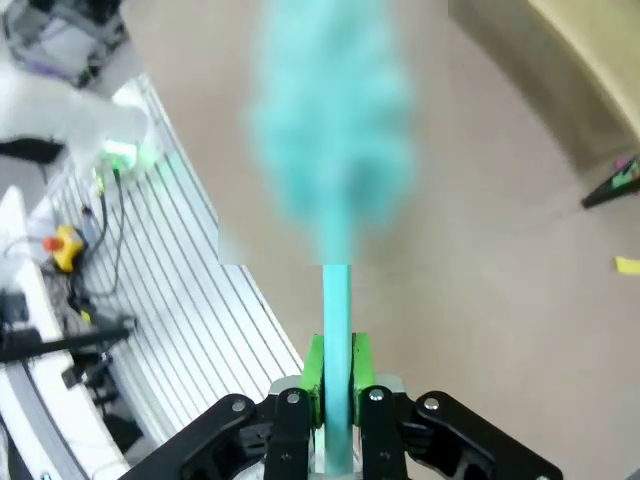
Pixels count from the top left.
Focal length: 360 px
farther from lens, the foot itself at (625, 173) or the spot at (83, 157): the spot at (83, 157)
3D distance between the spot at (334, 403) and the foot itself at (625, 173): 17.3 in
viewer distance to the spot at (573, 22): 7.9 in
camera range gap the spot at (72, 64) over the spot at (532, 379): 49.3 in
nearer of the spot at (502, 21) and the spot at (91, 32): the spot at (502, 21)
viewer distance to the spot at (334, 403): 4.5 in
